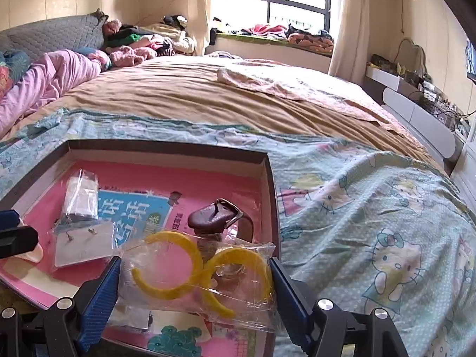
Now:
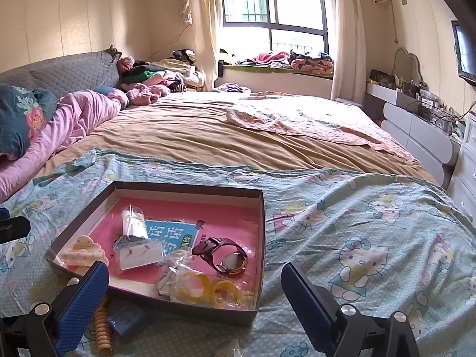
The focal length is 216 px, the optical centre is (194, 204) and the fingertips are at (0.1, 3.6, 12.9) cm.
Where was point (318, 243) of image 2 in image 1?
[346, 236]
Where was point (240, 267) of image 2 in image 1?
[237, 270]
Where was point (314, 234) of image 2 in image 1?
[340, 222]
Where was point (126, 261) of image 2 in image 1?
[63, 253]
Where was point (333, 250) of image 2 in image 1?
[364, 247]
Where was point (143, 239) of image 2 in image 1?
[90, 219]
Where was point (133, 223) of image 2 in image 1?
[79, 195]
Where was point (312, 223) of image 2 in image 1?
[334, 206]
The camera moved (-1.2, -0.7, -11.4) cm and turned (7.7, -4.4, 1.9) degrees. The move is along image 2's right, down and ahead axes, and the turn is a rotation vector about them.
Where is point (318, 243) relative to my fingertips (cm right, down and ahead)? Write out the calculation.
In image 1: (346, 236)
Lens distortion: too large to triangulate
Depth ≈ 27.4 cm
Right of the camera ≈ 18.1 cm
Down from the camera ≈ 5.7 cm
Offset = (right, down, depth) − fingertips = (18.1, 5.7, 27.4) − (0.1, 3.6, 12.9) = (18.0, 2.1, 14.5) cm
Between the fingers? no
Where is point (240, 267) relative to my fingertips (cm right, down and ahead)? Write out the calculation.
In image 1: (237, 270)
Lens distortion: small
With the camera's turn undone = (237, 270) rotated by (-7.7, 4.4, -1.9) degrees = (260, 303)
Parallax in y = 303 − 267 = 36 px
Pixels from centre = 303 − 204 = 99 px
Depth = (focal length × move down − pixels from centre × move ahead) / parallax = (216 × (-0.7) − 99 × (-11.4)) / 36 = (-151.2 − (-1128.6)) / 36 = 977.4 / 36 = 27.1 cm
Right of the camera ≈ 6.0 cm
Down from the camera ≈ 8.3 cm
Offset = (right, down, depth) − fingertips = (6.0, 8.3, 27.1) − (0.1, 3.6, 12.9) = (5.9, 4.7, 14.2) cm
Between the fingers? no
